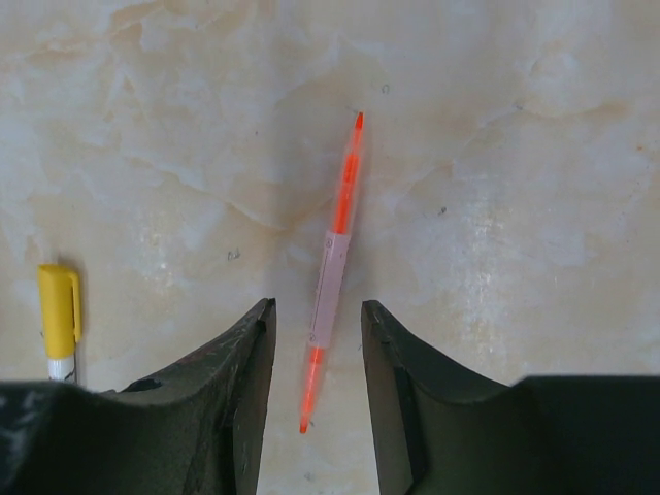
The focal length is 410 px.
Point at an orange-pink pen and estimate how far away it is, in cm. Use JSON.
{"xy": [337, 236], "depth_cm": 16.4}
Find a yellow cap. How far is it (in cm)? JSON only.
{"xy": [58, 281], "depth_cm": 16.9}
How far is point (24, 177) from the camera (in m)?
0.170
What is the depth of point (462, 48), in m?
0.145
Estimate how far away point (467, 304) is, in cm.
16.7
